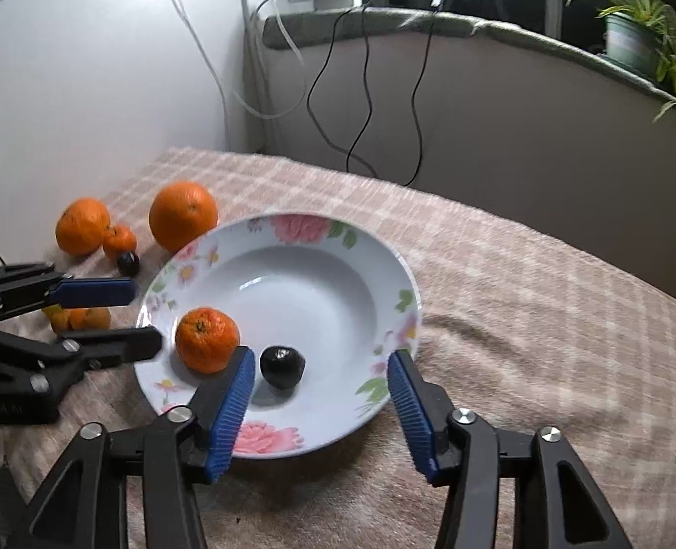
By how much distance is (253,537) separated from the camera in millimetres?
111

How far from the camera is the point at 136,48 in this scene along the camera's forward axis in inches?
12.74

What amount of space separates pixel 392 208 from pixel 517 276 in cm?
13.3

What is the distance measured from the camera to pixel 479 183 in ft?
1.735

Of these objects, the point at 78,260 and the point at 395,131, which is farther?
the point at 395,131

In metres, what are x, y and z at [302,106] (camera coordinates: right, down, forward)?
(-0.069, -0.345, 0.572)

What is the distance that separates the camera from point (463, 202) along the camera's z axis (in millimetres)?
575

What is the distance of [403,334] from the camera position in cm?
16.5

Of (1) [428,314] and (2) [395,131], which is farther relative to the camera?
(2) [395,131]

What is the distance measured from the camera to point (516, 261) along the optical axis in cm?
23.9

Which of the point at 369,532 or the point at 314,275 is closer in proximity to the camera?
the point at 369,532

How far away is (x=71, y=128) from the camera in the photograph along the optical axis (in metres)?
0.291

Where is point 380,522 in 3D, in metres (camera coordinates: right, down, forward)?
(0.023, 0.123, 0.118)

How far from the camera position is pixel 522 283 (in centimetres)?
22.3

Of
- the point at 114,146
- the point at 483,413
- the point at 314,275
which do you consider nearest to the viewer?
the point at 483,413

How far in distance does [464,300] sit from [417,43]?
1.425 feet

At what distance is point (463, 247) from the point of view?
252 mm

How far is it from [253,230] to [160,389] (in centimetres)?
13.6

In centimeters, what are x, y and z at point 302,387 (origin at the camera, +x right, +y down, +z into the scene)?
(-2.0, 6.4, 16.8)

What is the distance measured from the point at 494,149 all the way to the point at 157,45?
0.609 meters

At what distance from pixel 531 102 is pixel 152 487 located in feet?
1.904

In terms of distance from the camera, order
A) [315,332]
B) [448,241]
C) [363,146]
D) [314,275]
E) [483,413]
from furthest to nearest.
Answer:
[363,146] > [448,241] > [314,275] > [315,332] > [483,413]

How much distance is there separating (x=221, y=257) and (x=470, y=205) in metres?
0.509
